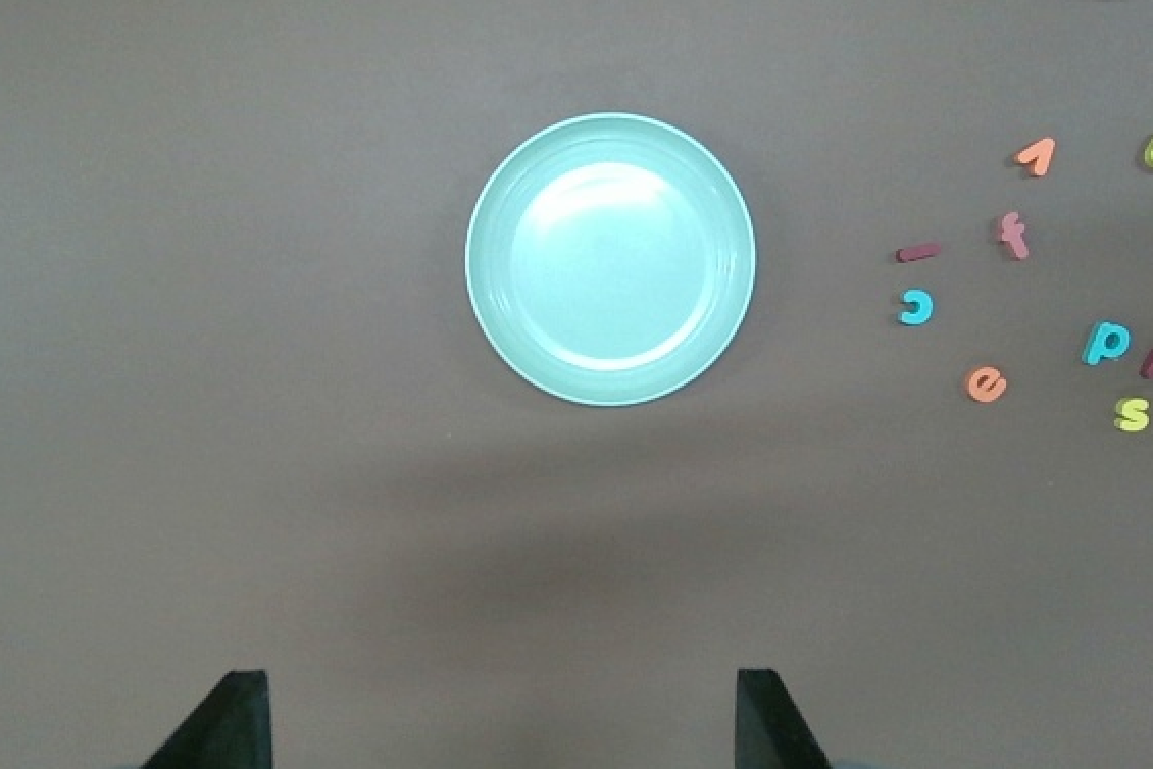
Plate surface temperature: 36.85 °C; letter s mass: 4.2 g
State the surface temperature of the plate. 36.85 °C
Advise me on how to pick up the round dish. Grip it by its raised rim and keep it level as you lift.
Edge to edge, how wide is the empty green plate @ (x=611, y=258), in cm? 19.9 centimeters
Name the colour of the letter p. Blue
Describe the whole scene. A shiny, light turquoise plate sits empty on a plain grey-brown surface. Small colourful letter shapes are scattered to the right of it, some cut off by the edge of the photo. Two dark gripper fingers reach in from the bottom.
